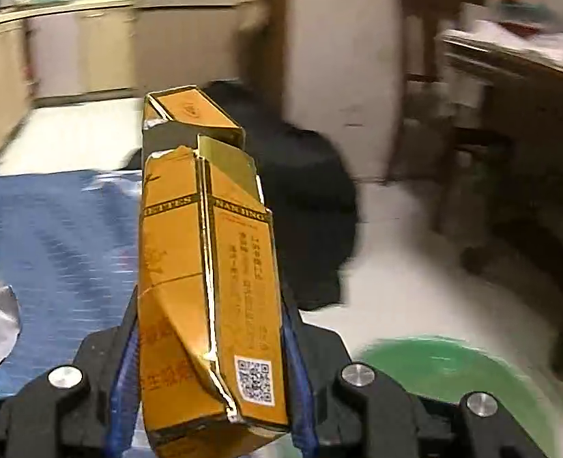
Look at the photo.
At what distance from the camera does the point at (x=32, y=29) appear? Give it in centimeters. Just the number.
251.3
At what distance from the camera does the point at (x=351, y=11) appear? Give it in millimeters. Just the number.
1495
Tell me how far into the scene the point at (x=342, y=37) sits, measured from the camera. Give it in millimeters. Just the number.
1536
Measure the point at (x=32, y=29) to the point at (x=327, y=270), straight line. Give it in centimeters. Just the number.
287.8
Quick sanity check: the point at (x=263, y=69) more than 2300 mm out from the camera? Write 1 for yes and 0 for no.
0
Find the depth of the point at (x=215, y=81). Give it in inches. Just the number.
65.1
